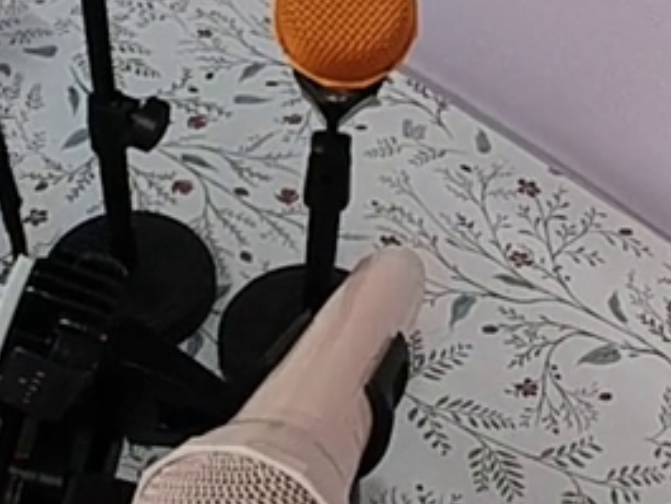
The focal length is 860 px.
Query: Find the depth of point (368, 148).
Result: 646 mm
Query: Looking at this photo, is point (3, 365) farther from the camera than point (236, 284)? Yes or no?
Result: No
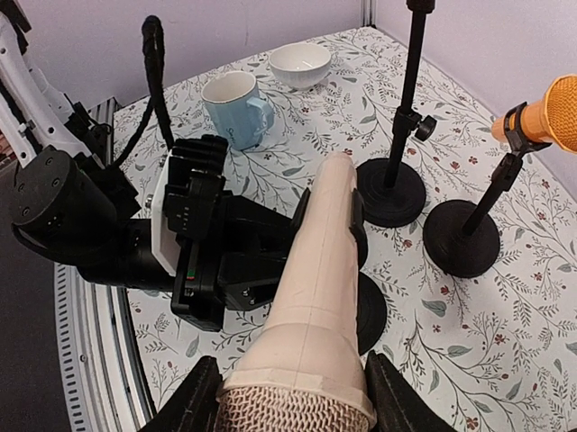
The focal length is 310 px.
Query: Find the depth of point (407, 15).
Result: 606 mm
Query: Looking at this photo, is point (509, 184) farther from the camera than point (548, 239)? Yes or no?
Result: No
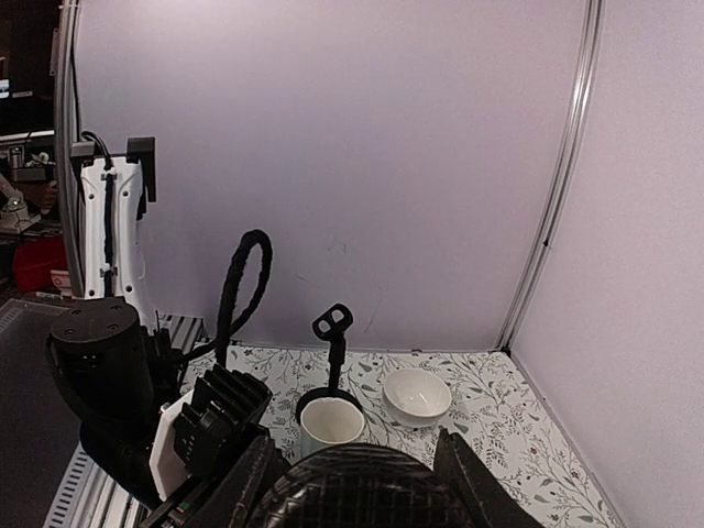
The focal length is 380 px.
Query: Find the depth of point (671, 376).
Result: 409 mm
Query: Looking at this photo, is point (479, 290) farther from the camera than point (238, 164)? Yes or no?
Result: Yes
